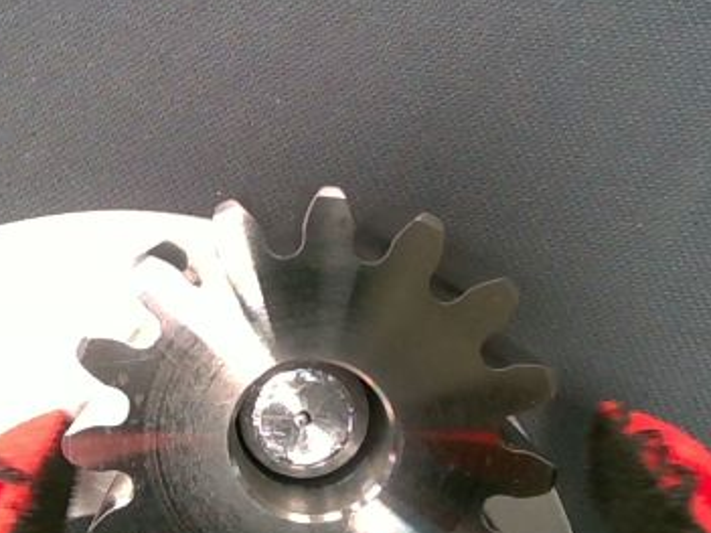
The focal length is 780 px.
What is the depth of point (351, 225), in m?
0.08
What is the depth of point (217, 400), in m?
0.08
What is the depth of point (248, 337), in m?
0.08
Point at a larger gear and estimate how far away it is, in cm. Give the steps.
Position in the image: (310, 446)
Endpoints: (109, 494), (491, 366)
Apparent size = √((491 − 109)² + (494 − 366)²) = 403 px
Real size ≈ 4.3 cm
Distance from the camera = focal length × real size / apparent size = 780 × 4.3 / 403 = 8.3 cm
